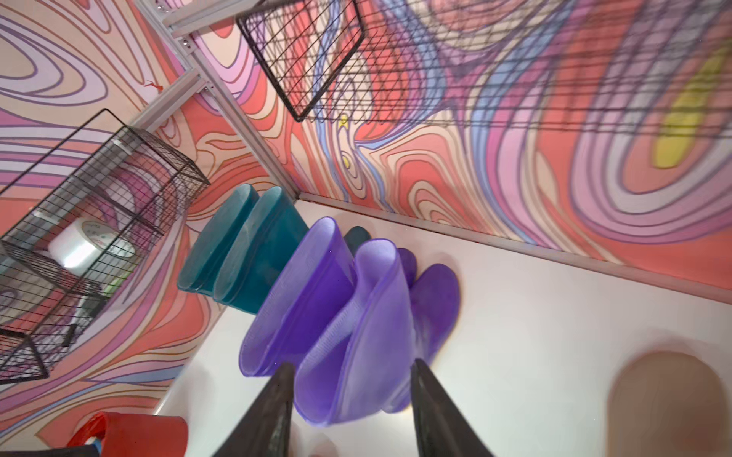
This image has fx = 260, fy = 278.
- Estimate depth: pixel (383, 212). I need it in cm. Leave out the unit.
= 66.4
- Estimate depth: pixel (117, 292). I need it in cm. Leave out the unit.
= 53.8
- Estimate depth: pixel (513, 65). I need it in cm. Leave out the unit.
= 30.2
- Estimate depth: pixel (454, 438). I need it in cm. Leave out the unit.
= 6.0
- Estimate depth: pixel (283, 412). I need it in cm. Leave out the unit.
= 7.0
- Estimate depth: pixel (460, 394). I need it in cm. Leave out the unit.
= 39.6
